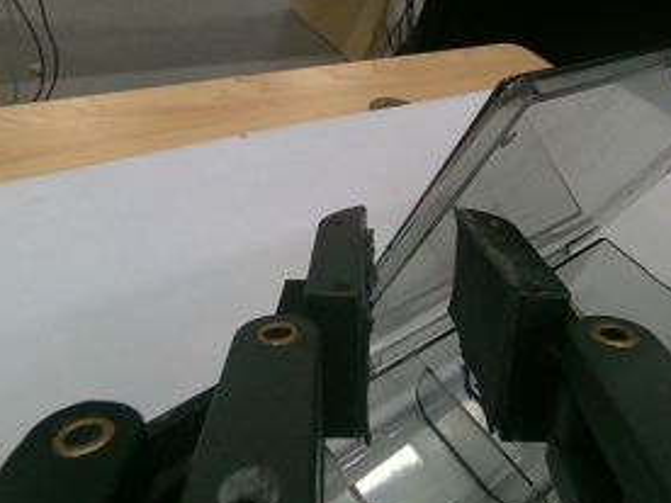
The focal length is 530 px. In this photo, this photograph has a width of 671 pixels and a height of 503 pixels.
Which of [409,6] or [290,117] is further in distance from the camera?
[409,6]

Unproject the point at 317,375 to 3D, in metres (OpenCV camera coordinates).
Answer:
(-0.002, 0.015, 0.064)

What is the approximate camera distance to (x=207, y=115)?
14.80 inches

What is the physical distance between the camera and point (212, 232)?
26.9 centimetres

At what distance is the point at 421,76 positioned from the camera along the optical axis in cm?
48.4

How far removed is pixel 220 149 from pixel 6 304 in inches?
5.67

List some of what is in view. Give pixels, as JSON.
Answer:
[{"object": "lid", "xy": [594, 137]}]

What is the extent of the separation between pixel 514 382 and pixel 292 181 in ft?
0.81

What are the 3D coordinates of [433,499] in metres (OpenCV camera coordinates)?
(0.036, 0.091, 0.192)

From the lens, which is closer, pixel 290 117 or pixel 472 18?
pixel 290 117

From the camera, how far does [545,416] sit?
0.254ft

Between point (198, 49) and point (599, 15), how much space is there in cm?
125.1

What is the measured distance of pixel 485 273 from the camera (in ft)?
0.28

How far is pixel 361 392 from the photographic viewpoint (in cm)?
8.1

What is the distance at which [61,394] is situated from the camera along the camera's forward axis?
0.20m

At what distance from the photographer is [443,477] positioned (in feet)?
0.65

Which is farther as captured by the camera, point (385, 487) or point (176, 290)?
point (176, 290)

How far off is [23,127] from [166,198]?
4.90 inches
